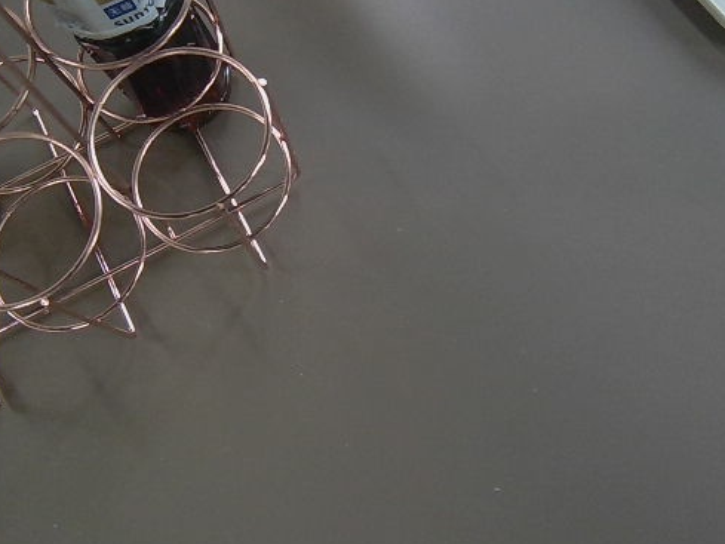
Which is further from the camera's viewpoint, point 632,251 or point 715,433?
point 632,251

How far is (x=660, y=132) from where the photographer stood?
0.429 meters

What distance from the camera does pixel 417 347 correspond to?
1.323 ft

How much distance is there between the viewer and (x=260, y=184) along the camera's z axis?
0.429 meters

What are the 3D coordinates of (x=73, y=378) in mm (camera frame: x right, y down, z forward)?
(-171, 63, 405)

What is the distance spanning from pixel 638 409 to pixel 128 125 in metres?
0.352

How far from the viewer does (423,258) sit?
16.36 inches

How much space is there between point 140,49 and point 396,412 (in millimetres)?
239

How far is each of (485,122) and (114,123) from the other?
0.240 metres

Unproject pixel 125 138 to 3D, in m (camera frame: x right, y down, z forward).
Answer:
(-0.154, -0.087, 0.440)

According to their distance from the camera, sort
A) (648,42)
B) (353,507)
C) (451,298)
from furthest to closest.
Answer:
(648,42) → (451,298) → (353,507)

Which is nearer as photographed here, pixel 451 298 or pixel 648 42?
pixel 451 298

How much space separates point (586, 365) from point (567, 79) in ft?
0.592

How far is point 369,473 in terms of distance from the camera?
15.27 inches

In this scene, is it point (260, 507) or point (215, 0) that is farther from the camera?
point (215, 0)

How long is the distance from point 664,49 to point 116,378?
0.397 metres

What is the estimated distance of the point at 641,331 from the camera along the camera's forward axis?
1.317 feet

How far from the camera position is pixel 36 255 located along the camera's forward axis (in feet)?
1.389

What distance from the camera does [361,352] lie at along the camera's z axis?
40.4cm

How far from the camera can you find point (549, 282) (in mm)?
410

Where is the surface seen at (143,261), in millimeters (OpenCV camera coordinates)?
(-134, -6, 418)

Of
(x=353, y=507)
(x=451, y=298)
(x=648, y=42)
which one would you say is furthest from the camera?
(x=648, y=42)

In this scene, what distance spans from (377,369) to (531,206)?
13.6 cm
